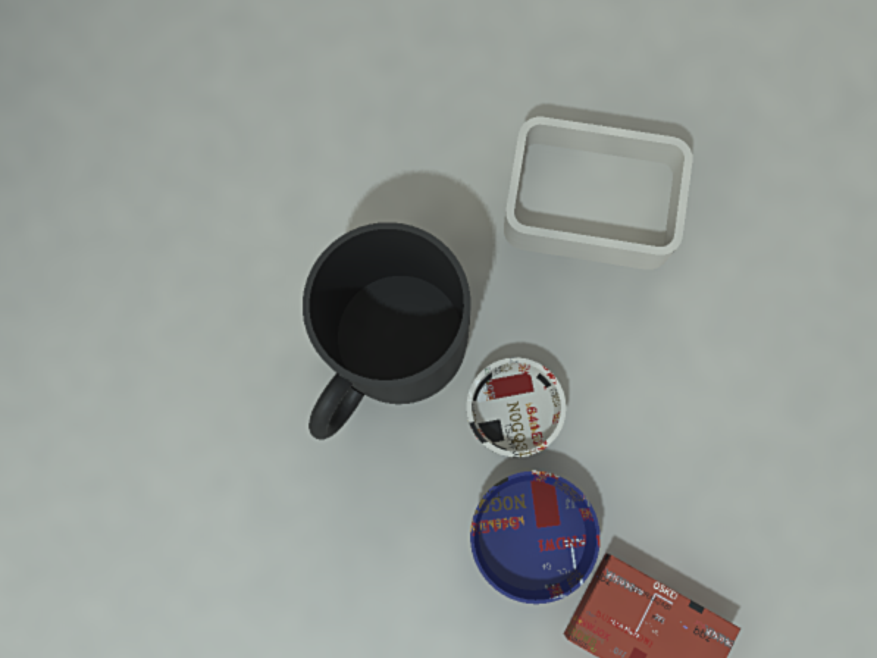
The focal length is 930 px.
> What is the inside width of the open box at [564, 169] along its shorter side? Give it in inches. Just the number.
2.4
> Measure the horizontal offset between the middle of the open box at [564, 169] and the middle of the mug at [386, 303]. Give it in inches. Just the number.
5.5
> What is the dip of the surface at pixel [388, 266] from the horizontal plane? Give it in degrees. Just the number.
89
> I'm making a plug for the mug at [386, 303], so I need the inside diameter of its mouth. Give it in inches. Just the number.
2.9
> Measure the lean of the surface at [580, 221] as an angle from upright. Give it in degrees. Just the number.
90
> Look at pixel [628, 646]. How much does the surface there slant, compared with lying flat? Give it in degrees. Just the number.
0
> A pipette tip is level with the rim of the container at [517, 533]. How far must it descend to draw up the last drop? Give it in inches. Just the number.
0.9
